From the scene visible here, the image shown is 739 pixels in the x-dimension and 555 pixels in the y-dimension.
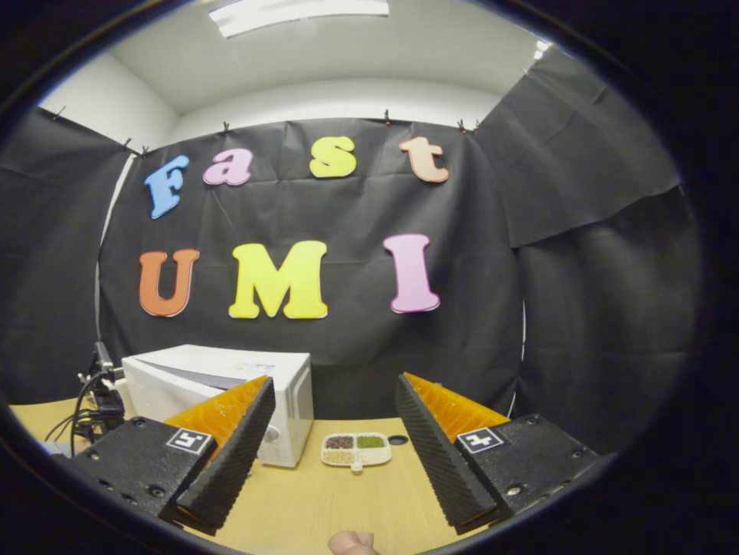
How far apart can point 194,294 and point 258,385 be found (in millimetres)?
827

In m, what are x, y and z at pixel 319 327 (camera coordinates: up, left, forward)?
(-0.189, 0.163, 0.799)

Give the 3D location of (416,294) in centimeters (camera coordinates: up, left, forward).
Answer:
(-6.7, -16.5, 84.3)

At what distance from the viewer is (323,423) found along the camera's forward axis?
0.607 metres

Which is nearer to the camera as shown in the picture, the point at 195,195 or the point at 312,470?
the point at 312,470

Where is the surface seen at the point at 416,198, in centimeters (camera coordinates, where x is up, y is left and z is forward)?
(35.0, -19.3, 92.5)

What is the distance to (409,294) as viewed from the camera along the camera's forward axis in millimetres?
842

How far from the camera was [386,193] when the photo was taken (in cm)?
91.0

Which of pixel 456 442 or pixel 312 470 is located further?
pixel 312 470

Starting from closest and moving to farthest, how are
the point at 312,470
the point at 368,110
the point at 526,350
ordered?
the point at 312,470 → the point at 526,350 → the point at 368,110

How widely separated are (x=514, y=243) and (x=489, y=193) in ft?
0.878

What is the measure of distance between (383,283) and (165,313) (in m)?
0.819

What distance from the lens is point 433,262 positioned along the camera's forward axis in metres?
0.866

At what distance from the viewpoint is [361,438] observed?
0.512 m

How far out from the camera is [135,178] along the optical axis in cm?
64.3

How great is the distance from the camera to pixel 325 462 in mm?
385

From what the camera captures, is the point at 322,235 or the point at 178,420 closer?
the point at 178,420

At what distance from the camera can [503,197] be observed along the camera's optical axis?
0.914m

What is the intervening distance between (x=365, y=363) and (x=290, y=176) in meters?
0.858

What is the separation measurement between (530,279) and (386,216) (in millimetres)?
618

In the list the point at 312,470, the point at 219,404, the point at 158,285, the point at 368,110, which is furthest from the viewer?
the point at 368,110

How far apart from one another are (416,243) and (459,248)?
0.579 ft

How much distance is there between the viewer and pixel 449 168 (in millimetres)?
964
